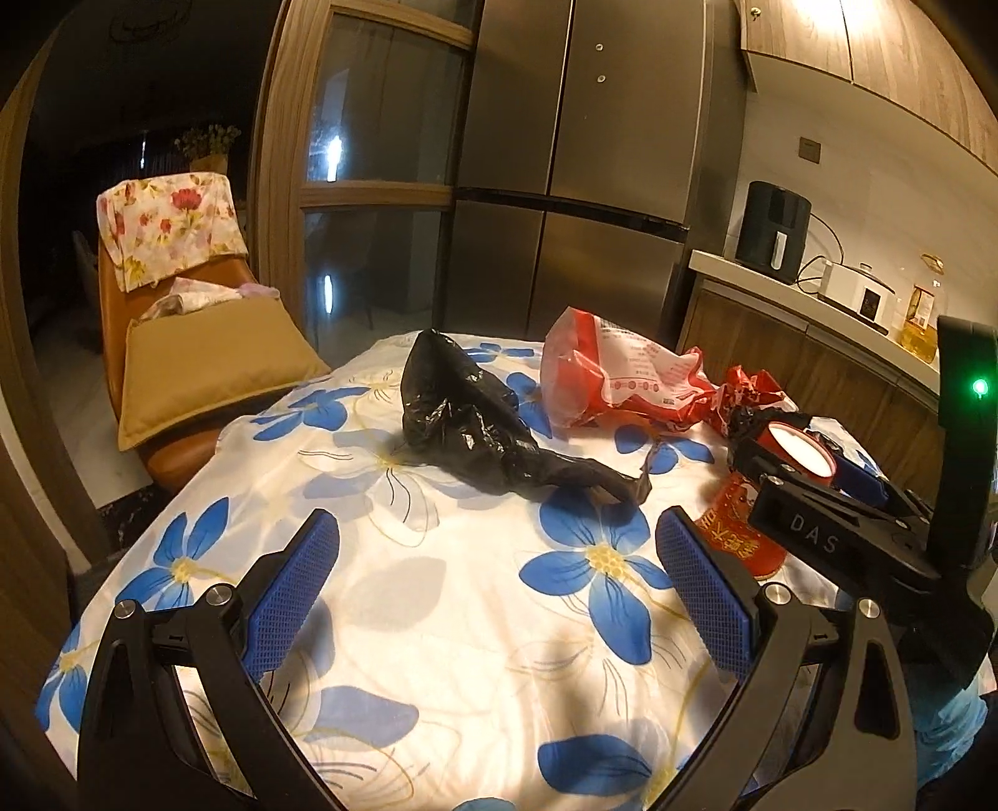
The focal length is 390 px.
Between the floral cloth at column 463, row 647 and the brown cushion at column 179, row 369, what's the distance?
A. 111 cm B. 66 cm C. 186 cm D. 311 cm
B
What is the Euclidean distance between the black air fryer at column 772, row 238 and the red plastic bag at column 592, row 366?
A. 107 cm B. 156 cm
A
